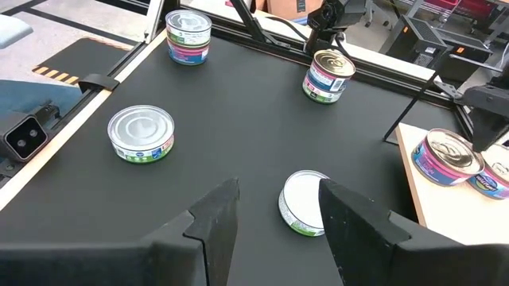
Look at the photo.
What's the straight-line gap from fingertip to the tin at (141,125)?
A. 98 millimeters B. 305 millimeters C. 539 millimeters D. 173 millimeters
B

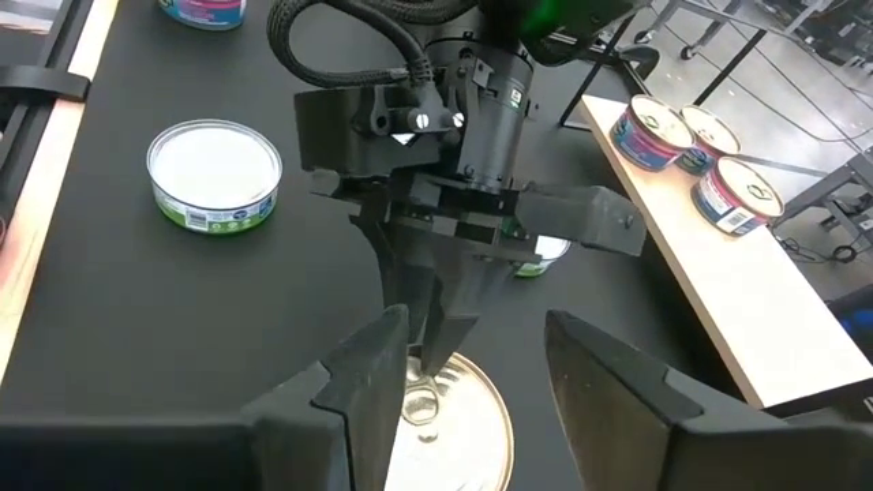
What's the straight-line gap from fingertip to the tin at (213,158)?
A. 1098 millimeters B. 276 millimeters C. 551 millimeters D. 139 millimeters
B

